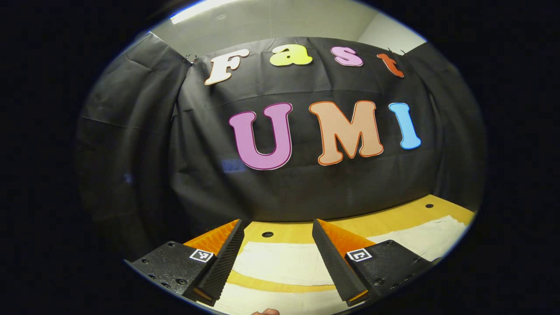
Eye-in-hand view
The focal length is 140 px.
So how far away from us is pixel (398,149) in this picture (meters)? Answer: 0.510 meters from the camera.
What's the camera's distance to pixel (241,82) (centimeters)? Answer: 60.2 centimeters, roughly.
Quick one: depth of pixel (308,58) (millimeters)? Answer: Looks like 581 millimeters.
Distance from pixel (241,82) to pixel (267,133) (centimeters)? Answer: 36.0 centimeters or so.
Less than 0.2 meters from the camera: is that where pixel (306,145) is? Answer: no
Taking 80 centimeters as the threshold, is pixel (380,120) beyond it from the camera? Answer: no
